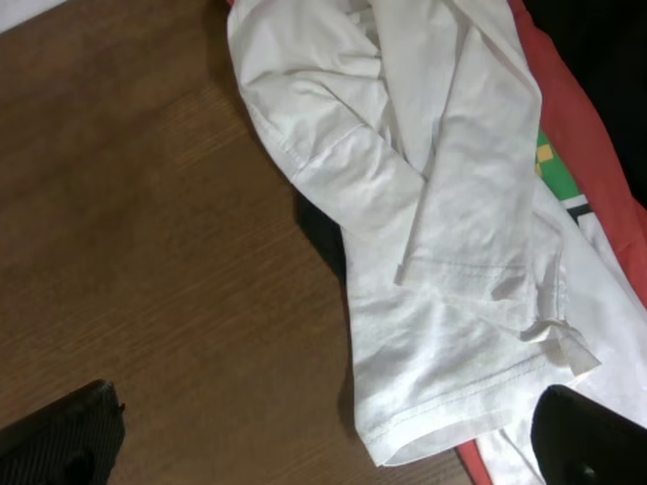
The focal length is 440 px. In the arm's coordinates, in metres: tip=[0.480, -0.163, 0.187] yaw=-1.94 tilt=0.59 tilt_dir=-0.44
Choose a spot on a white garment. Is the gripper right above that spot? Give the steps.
White garment: pixel (395, 124)
Where the gripper would land: (314, 344)
Gap right in the image ≈ 0.047 m
Gap up in the image ≈ 0.135 m
Image right, in the arm's axes = (cos(yaw), sin(yaw)) = (cos(-1.94), sin(-1.94)) = (-0.361, -0.933)
Image up, in the arm's axes = (-sin(yaw), cos(yaw)) = (0.933, -0.361)
Move = gap right × image right + gap up × image up = 0.047 × (-0.361, -0.933) + 0.135 × (0.933, -0.361) = (0.109, -0.093) m
Goal = tip + move = (0.480, -0.163) + (0.109, -0.093) = (0.589, -0.256) m
Length of the move = √(0.109² + (-0.093)²) = 0.143 m
Lined up (within 0.02 m)? 0.143 ≥ 0.02, so no
